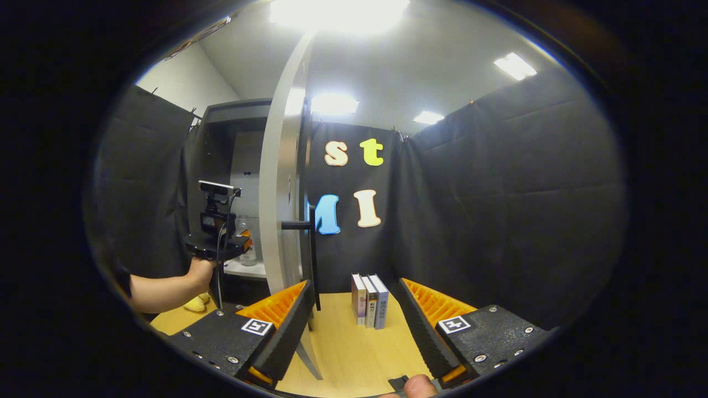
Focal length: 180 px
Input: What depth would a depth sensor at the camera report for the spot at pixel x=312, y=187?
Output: 1157 millimetres
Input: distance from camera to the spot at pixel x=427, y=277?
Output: 914 millimetres
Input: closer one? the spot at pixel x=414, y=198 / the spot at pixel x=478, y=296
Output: The spot at pixel x=478, y=296
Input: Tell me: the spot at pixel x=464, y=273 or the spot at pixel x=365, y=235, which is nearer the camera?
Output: The spot at pixel x=464, y=273
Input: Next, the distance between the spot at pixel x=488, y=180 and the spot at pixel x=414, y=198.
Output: 553 millimetres
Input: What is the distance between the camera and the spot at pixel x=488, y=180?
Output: 657 millimetres
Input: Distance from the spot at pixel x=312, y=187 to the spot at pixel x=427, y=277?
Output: 987 millimetres
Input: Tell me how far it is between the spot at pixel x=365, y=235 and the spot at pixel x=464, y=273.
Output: 680 millimetres
